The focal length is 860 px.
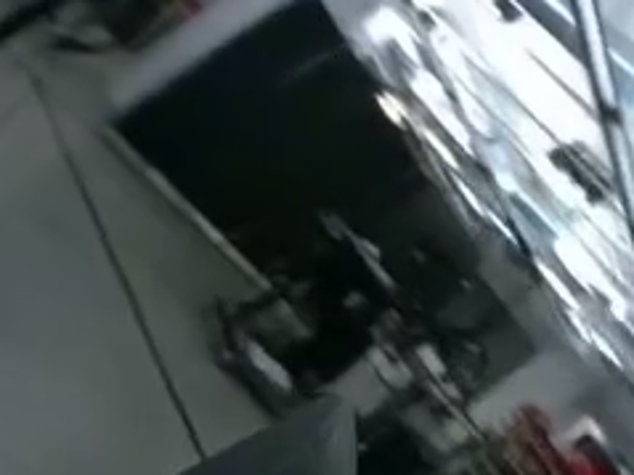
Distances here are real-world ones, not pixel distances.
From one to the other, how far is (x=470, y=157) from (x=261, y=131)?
101.0cm

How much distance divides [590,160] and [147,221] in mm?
2014

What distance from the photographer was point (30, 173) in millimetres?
3569

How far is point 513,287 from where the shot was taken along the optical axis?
406.3 cm

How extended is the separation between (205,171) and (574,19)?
1.787 metres

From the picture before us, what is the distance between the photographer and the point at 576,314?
4.129 m

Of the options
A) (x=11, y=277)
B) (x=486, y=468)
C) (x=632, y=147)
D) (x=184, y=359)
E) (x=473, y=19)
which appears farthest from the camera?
(x=473, y=19)

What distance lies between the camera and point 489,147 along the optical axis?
164.83 inches

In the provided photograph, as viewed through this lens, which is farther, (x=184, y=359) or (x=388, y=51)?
(x=388, y=51)

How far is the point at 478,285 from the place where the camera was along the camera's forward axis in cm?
403.0

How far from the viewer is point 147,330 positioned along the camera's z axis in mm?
3124

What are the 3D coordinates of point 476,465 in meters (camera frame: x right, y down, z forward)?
(0.654, 0.947, 3.480)

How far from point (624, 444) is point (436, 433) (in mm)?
944

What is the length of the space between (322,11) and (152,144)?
3.131 ft

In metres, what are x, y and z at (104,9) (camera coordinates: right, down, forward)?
(-0.780, -0.868, 3.598)

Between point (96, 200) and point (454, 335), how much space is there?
1.604 meters

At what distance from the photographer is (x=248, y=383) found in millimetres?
3568

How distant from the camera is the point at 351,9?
3.998 m

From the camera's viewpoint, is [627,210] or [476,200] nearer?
[627,210]

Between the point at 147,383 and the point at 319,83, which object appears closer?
the point at 147,383

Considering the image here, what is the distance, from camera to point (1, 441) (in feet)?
7.123

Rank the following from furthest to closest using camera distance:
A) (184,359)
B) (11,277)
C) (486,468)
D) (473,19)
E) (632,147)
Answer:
(473,19) → (632,147) → (486,468) → (184,359) → (11,277)

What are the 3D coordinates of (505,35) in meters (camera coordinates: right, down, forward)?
(0.889, -0.956, 4.028)
